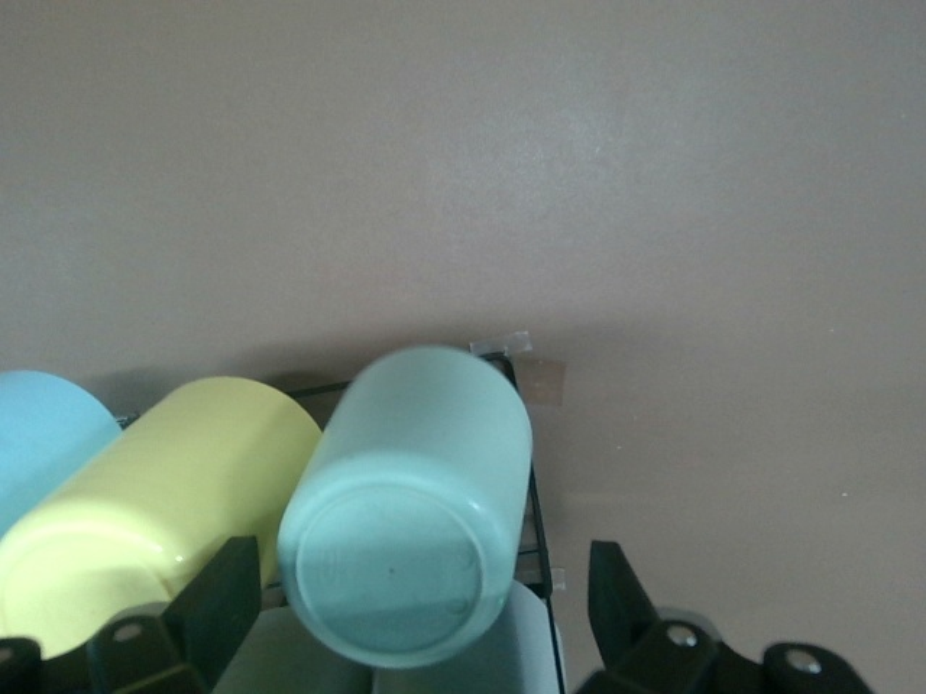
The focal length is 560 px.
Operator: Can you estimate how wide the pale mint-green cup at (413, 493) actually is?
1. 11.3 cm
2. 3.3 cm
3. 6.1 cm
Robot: 3.
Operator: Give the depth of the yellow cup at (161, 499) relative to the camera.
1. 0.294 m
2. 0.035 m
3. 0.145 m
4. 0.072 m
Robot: 3.
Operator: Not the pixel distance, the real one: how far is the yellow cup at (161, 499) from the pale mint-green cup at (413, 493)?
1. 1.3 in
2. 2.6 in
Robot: 2.
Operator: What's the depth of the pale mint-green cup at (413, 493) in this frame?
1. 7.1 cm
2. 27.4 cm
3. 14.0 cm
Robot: 3.
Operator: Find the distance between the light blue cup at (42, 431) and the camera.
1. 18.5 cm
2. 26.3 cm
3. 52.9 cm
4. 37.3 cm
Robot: 1.
